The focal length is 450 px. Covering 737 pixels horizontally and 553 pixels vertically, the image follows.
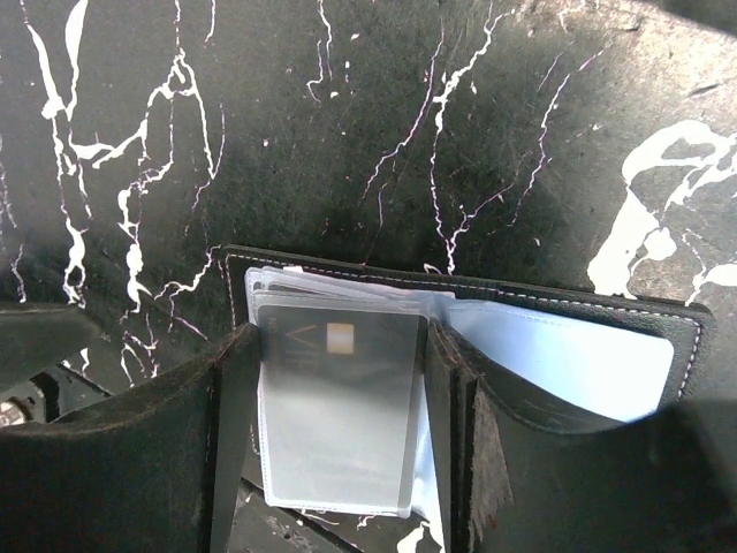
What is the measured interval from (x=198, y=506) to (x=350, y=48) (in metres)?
0.12

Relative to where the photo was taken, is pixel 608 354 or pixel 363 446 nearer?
pixel 608 354

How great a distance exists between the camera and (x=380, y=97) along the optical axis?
0.13m

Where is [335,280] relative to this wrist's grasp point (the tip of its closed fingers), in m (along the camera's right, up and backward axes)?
(-0.003, 0.017, -0.007)

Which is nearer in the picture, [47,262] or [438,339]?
[438,339]

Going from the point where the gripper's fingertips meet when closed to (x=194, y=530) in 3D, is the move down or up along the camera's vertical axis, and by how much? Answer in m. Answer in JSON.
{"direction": "down", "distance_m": 0.029}

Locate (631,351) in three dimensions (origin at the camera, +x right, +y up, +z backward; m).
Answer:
(0.077, -0.021, -0.132)

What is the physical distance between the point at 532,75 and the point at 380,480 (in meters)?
0.14

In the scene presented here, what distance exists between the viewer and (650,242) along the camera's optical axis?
12.0 cm

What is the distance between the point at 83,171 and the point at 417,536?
209 millimetres

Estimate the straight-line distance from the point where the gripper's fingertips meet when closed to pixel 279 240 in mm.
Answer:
41

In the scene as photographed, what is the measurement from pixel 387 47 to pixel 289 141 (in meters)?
0.04

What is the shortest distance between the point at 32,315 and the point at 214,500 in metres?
0.10

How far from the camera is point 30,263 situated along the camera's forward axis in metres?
0.22

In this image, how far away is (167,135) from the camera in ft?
0.53

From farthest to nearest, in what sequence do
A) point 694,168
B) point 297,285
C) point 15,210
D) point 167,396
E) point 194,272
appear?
point 15,210, point 194,272, point 297,285, point 694,168, point 167,396

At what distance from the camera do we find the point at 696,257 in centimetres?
11.8

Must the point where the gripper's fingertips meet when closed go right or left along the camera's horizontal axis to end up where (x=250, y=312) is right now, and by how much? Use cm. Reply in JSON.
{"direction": "left", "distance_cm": 3.9}

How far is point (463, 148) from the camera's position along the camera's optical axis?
128 millimetres

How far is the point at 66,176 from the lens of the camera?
18.8 cm

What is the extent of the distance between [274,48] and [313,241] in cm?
6.1

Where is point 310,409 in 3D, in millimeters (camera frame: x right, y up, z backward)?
(-21, -45, -159)

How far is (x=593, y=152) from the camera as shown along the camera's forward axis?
0.12 metres

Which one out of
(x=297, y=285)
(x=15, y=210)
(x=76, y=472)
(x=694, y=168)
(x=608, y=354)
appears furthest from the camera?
(x=15, y=210)

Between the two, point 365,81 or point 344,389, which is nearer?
point 365,81

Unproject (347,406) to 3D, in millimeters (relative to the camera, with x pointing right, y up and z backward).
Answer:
(-8, -43, -156)

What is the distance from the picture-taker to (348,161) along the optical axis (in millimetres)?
142
